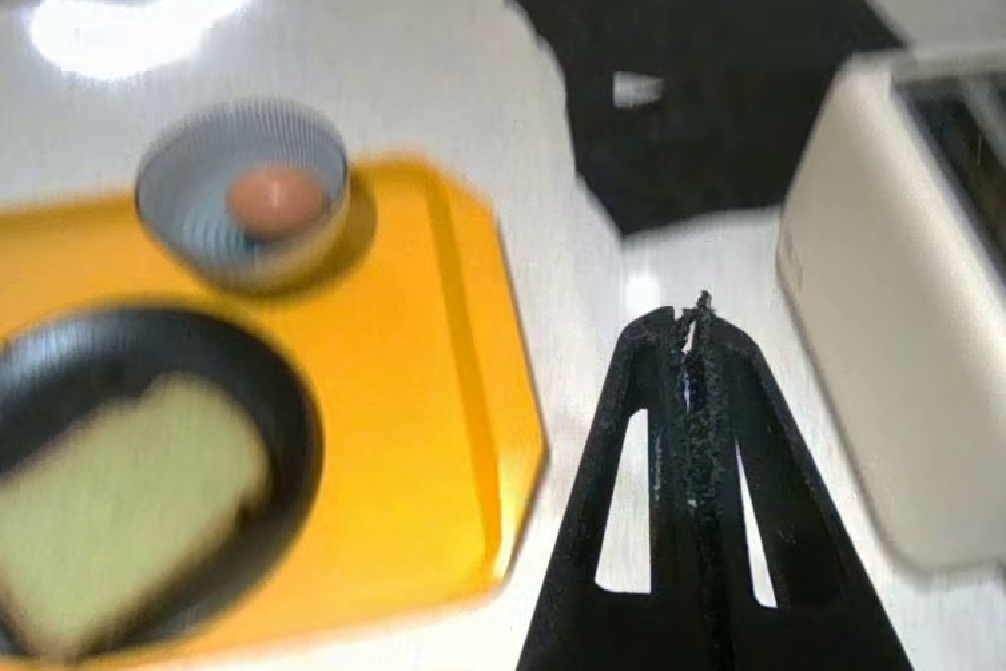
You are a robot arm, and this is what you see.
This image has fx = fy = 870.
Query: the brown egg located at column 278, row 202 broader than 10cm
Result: no
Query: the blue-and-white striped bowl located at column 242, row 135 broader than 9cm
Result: yes
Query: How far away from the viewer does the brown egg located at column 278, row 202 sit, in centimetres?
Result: about 49.1cm
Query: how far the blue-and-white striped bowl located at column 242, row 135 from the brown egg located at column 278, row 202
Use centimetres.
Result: about 4.9cm
